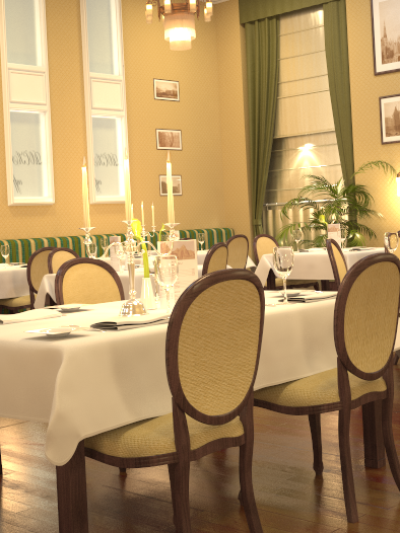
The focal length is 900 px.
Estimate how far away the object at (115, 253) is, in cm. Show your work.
Endpoints: (117, 235), (117, 272)
Physical span ≈ 29.3 cm
Apparent span = 272 - 235 = 37 px
Depth = focal length × physical span / apparent span = 900 × 29.3 / 37 = 712.7 cm
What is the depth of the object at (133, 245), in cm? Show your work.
Endpoints: (129, 224), (134, 264)
Physical span ≈ 31.7 cm
Apparent span = √((134 - 129)² + (264 - 224)²) = 40 px
Depth = focal length × physical span / apparent span = 900 × 31.7 / 40 = 713.2 cm
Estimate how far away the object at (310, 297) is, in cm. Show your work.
Endpoints: (278, 300), (336, 294)
Physical span ≈ 24.2 cm
Apparent span = √((336 - 278)² + (300 - 294)²) = 58 px
Depth = focal length × physical span / apparent span = 900 × 24.2 / 58 = 375.5 cm
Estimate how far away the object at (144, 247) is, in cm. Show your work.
Endpoints: (133, 215), (152, 309)
Physical span ≈ 39.4 cm
Apparent span = √((152 - 133)² + (309 - 215)²) = 96 px
Depth = focal length × physical span / apparent span = 900 × 39.4 / 96 = 369.4 cm
